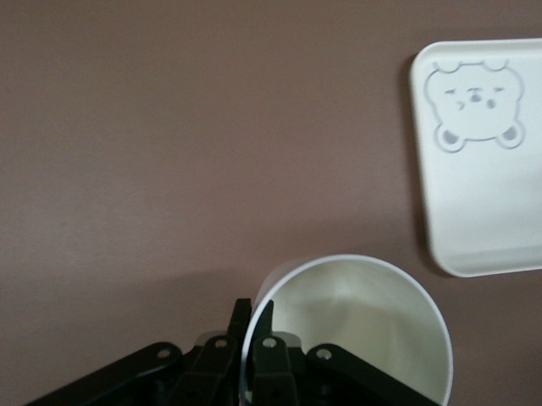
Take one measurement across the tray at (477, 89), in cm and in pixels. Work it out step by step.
True span ~ 22.4 cm
Opposite edges: (476, 41), (476, 275)
Span in the image = 275 - 41 = 234 px
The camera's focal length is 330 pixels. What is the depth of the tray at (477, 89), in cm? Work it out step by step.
Depth = focal length * true span / span in the image = 330 * 22.4 / 234 = 31.6 cm
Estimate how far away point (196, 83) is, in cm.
29.6
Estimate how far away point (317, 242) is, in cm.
29.6
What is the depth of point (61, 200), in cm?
27.9
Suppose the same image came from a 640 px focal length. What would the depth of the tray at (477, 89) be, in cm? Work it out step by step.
Depth = focal length * true span / span in the image = 640 * 22.4 / 234 = 61.3 cm
